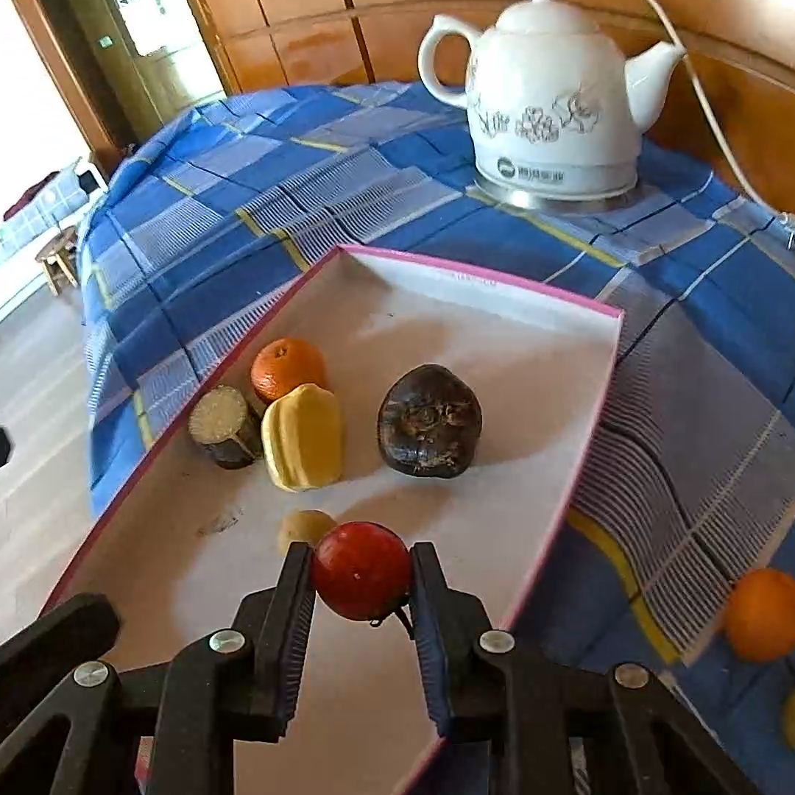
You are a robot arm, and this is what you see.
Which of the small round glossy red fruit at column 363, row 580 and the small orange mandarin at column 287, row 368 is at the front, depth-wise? the small round glossy red fruit
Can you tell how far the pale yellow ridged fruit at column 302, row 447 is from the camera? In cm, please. ~20 centimetres
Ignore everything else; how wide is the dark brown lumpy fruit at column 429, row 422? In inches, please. ~2 inches
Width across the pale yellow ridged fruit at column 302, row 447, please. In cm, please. ~4 centimetres
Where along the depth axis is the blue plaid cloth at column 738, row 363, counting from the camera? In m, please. ~0.19 metres
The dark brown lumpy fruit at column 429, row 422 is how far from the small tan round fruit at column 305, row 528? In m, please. ~0.07 metres
